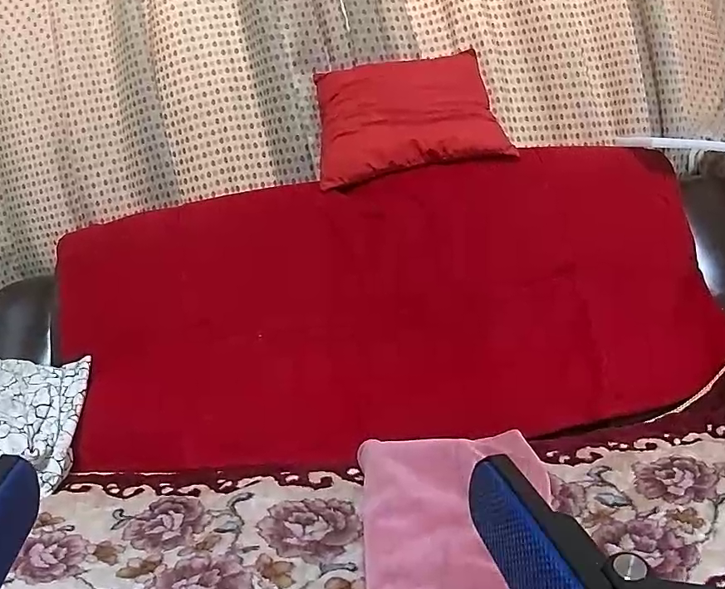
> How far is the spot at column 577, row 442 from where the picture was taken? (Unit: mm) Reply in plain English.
The z-distance from the camera to the spot at column 577, row 442 is 742 mm.
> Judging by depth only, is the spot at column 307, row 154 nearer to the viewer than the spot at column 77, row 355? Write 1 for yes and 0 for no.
0
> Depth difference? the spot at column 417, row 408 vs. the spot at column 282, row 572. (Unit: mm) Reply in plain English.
The camera's distance to the spot at column 417, row 408 is greater than its distance to the spot at column 282, row 572 by 303 mm.
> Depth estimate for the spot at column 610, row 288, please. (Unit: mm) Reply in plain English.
The range from the camera to the spot at column 610, row 288 is 867 mm.
